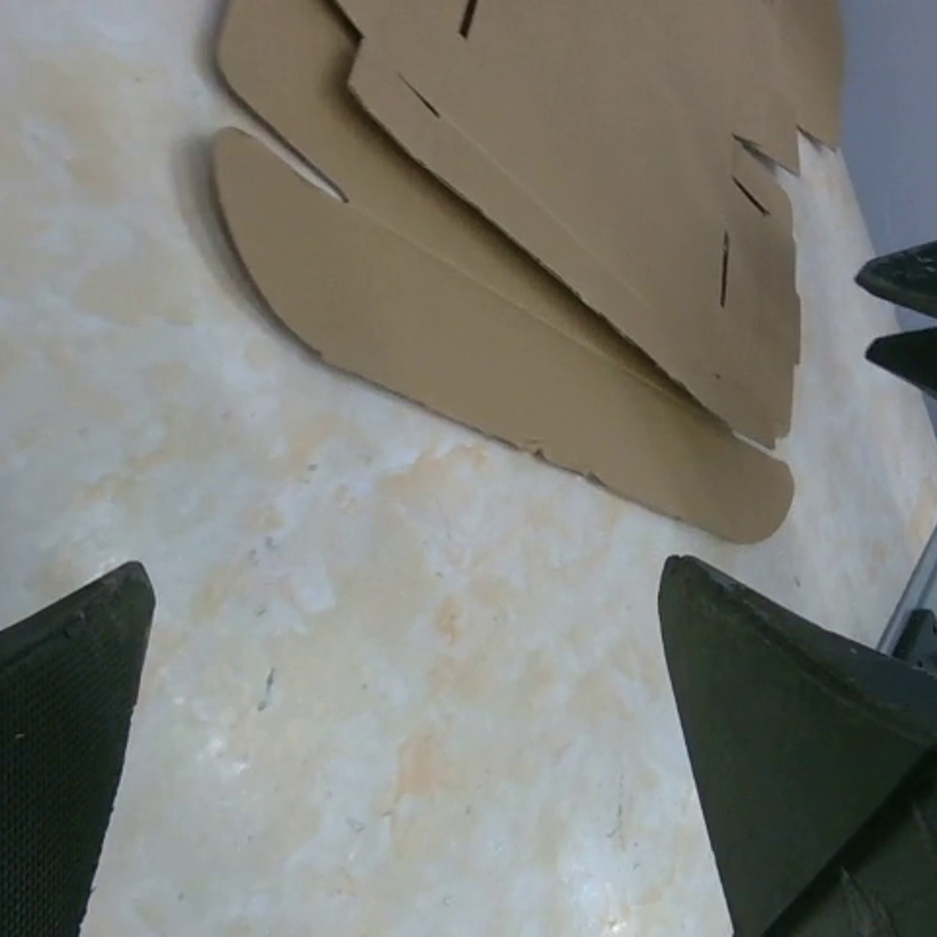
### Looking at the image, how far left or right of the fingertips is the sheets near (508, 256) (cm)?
3.9 centimeters right.

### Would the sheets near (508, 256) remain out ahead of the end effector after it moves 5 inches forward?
Yes.

